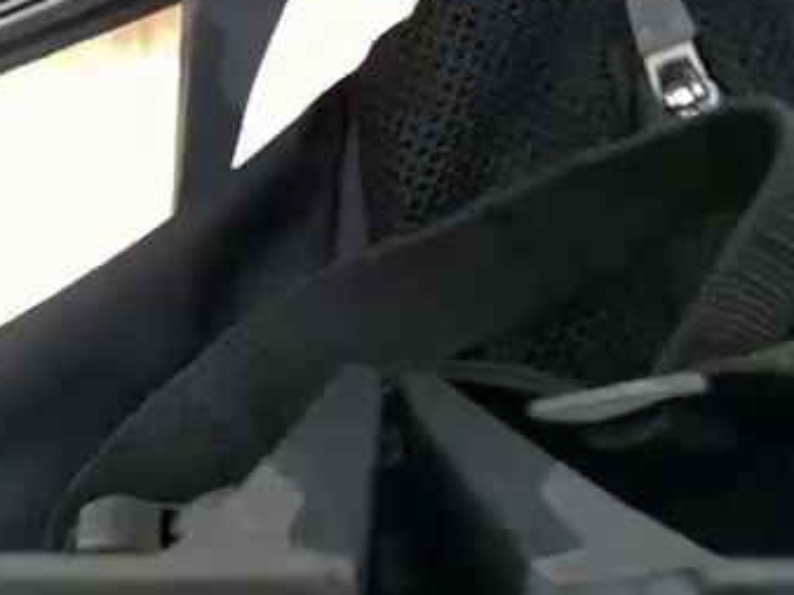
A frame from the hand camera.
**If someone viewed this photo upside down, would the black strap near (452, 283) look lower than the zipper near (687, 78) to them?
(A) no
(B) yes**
A

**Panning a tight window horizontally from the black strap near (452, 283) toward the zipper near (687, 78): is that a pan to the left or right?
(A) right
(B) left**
A

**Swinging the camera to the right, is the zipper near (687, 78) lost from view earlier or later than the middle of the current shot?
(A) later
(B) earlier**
A

